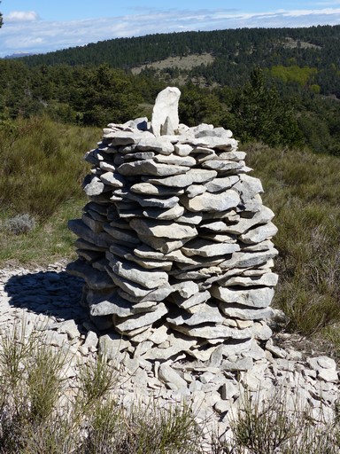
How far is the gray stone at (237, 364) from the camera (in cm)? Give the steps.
Opposite edges: (220, 366), (253, 364)
Actual size ≈ 21.8 cm
Size in pixels = √((253 - 220)² + (366 - 364)²) = 33 px
Focal length ≈ 490 px
Distance = focal length · actual size / size in pixels = 490 · 21.8 / 33 = 323.7 cm
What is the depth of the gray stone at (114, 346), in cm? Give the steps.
Opposite edges: (98, 345), (130, 345)
Actual size ≈ 21.3 cm
Size in pixels = 130 - 98 = 32 px
Distance = focal length · actual size / size in pixels = 490 · 21.3 / 32 = 326.2 cm
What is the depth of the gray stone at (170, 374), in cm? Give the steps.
Opposite edges: (159, 367), (186, 387)
Actual size ≈ 21.6 cm
Size in pixels = √((186 - 159)² + (387 - 367)²) = 34 px
Distance = focal length · actual size / size in pixels = 490 · 21.6 / 34 = 311.3 cm
